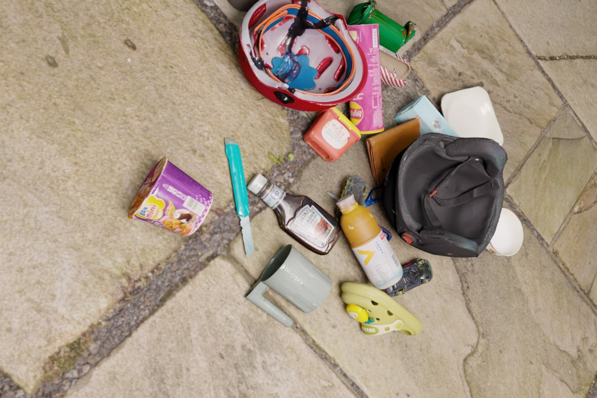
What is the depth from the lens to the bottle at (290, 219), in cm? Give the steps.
Edge pixels: (251, 180), (334, 244)
Real size parallel to the image plane ~ 19.8 cm
Size in the image = sqrt((334 - 251)**2 + (244 - 180)**2) = 105 px
Focal length ~ 510 px
Depth = focal length * real size / size in the image = 510 * 19.8 / 105 = 96.2 cm
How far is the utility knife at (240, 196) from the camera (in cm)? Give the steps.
Edge pixels: (229, 138), (251, 253)
Real size parallel to the image plane ~ 21.4 cm
Size in the image = sqrt((251 - 229)**2 + (253 - 138)**2) = 117 px
Depth = focal length * real size / size in the image = 510 * 21.4 / 117 = 93.3 cm
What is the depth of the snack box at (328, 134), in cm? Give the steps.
Edge pixels: (314, 151), (347, 118)
Real size parallel to the image plane ~ 9.2 cm
Size in the image = sqrt((347 - 314)**2 + (151 - 118)**2) = 47 px
Depth = focal length * real size / size in the image = 510 * 9.2 / 47 = 99.8 cm
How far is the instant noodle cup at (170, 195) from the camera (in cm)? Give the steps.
Edge pixels: (142, 183), (200, 224)
Real size parallel to the image plane ~ 11.7 cm
Size in the image = sqrt((200 - 142)**2 + (224 - 183)**2) = 71 px
Depth = focal length * real size / size in the image = 510 * 11.7 / 71 = 84.0 cm
